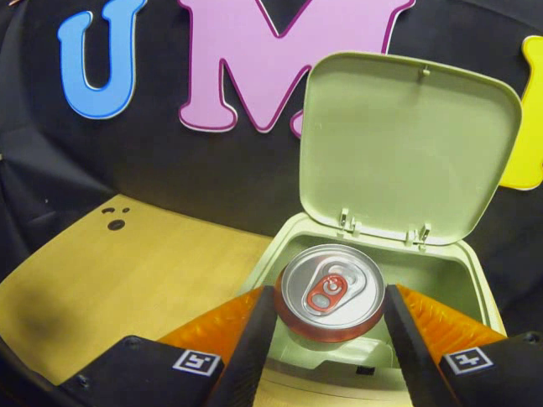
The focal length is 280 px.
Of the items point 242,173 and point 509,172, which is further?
point 242,173

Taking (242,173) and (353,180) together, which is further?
(242,173)

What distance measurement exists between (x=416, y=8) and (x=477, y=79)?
18.4 centimetres

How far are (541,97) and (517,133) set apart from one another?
20.7cm

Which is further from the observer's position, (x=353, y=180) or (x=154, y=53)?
(x=154, y=53)

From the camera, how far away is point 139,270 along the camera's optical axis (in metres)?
0.560

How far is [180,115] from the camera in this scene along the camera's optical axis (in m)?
0.442

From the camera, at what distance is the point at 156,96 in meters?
0.431

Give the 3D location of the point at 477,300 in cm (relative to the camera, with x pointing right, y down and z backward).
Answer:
(17.0, 10.5, -16.9)

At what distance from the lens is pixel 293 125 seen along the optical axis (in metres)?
0.388

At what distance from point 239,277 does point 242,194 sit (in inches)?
7.95

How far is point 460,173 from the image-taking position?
0.194m

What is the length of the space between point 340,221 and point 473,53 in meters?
0.307

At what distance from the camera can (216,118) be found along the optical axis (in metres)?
0.422

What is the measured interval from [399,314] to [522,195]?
44.8 centimetres

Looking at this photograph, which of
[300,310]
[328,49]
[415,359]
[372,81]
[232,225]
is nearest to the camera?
[415,359]

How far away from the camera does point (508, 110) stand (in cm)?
13.9

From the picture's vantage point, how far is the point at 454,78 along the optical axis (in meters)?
0.150

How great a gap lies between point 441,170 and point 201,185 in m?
0.492

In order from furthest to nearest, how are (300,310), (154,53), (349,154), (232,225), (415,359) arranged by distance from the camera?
(232,225) → (154,53) → (349,154) → (300,310) → (415,359)

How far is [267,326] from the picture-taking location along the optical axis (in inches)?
4.70

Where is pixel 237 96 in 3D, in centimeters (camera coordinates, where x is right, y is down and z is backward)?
(-5.8, -18.3, -38.4)

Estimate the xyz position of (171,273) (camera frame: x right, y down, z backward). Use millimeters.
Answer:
(-233, 180, -564)
